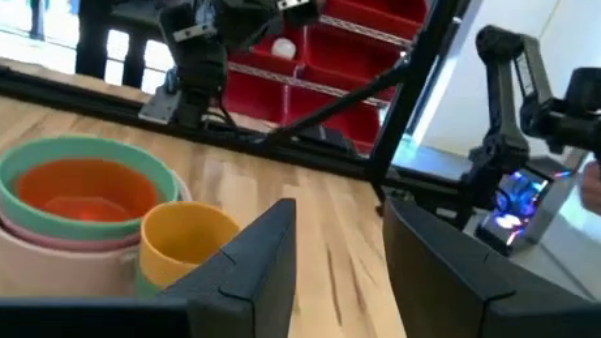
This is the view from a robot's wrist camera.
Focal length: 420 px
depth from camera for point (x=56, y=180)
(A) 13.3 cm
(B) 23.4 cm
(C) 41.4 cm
(C) 41.4 cm

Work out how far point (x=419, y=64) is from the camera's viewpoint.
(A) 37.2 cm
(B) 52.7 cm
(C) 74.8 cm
(C) 74.8 cm

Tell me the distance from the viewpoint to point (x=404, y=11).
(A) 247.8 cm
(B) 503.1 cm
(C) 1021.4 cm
(A) 247.8 cm

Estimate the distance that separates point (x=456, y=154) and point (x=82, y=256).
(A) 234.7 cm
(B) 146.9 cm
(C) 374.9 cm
(C) 374.9 cm

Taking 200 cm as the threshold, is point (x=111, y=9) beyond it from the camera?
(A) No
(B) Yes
(A) No

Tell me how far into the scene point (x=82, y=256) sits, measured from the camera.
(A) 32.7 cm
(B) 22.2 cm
(A) 32.7 cm

